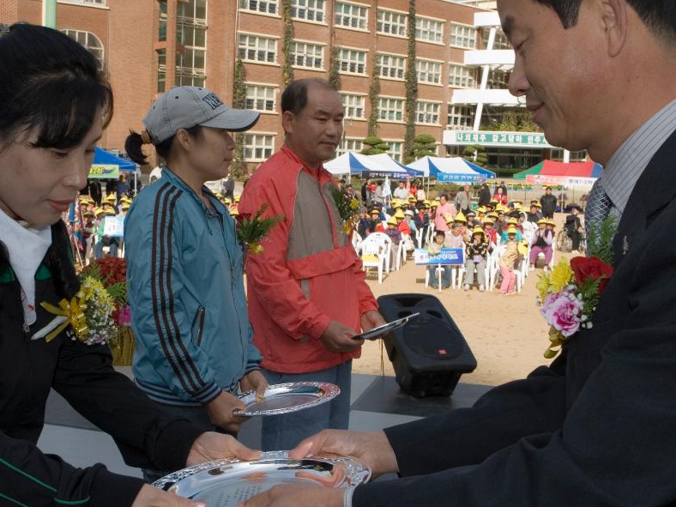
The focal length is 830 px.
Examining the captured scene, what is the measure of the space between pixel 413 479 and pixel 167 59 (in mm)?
49971

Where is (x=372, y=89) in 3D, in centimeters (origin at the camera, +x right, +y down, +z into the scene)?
(234, -1104, 5541)

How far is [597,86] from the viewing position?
156 cm

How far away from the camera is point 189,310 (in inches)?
116

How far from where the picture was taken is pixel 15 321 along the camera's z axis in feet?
5.94

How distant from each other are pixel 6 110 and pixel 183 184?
1319mm

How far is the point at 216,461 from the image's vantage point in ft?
6.55

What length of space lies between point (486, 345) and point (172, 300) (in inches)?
313

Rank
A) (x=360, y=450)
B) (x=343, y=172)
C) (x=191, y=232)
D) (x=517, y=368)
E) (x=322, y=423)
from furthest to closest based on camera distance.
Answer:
(x=343, y=172) → (x=517, y=368) → (x=322, y=423) → (x=191, y=232) → (x=360, y=450)

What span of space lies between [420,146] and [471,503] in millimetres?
56339

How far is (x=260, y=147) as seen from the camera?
49.3 metres

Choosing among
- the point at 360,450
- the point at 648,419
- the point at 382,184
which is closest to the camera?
the point at 648,419

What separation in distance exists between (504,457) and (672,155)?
602 millimetres

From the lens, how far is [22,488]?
5.40ft

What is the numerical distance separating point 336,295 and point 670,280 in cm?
269

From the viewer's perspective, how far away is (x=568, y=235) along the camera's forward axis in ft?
74.0

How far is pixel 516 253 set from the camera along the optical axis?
16334 millimetres

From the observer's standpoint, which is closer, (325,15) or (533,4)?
(533,4)

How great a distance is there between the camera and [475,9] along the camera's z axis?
208ft

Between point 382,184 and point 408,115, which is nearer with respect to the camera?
point 382,184

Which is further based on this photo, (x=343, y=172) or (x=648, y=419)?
(x=343, y=172)

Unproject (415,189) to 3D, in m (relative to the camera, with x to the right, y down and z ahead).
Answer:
(3.36, -2.79, 35.69)

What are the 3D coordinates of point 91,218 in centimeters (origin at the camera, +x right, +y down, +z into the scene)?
(-552, -79, 1849)
